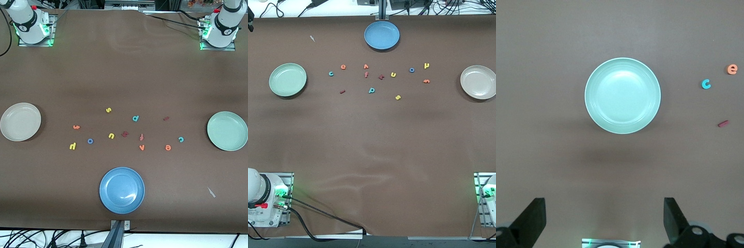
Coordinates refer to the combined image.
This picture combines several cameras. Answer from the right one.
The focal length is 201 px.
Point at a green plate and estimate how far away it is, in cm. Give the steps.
Pixel: (622, 96)
Endpoints: (622, 57), (622, 134)
Apparent size = 134 − 57 = 77 px
Actual size ≈ 19.8 cm
Depth = focal length × actual size / apparent size = 201 × 19.8 / 77 = 51.7 cm
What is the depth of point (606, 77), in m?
0.525
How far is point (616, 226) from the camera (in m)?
0.646
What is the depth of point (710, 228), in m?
0.647
